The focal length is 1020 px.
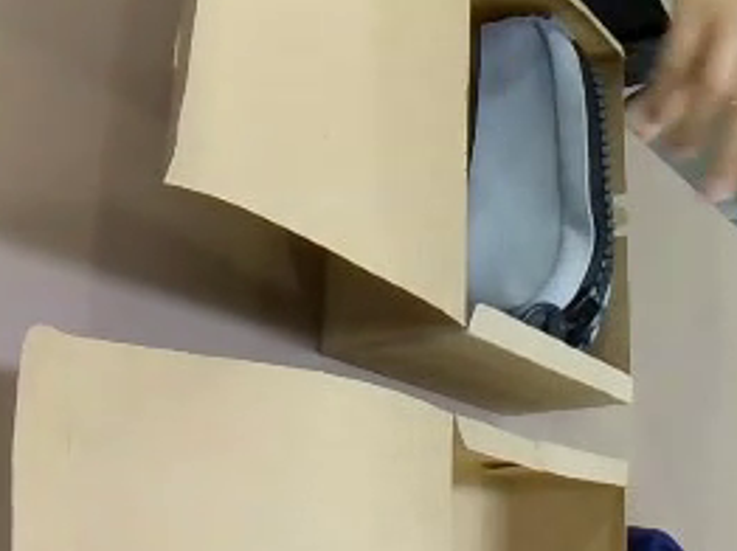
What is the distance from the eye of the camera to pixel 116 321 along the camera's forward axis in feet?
1.330

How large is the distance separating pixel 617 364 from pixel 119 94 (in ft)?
1.077

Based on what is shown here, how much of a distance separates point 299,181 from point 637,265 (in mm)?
524

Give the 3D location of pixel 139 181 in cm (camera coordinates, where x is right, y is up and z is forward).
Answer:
(-9.8, 4.1, 42.7)

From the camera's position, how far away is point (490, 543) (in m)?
0.586

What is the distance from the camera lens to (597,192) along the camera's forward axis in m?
0.564

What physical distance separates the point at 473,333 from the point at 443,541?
9.6 centimetres

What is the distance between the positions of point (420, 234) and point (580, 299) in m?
0.144

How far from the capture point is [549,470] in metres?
0.505

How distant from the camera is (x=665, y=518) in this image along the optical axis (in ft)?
2.572

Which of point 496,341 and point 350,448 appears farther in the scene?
point 496,341

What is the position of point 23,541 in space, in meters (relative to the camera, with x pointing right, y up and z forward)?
(-0.097, -0.071, 0.265)

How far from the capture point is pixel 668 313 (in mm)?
854

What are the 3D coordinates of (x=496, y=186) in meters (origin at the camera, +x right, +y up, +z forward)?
(0.067, 0.048, 0.541)

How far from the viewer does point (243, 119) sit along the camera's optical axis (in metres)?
0.332

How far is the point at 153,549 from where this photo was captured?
29.8 centimetres

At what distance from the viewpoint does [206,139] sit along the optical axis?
1.035ft

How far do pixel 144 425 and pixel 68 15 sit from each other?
0.194 metres

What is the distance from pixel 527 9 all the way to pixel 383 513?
0.354 metres
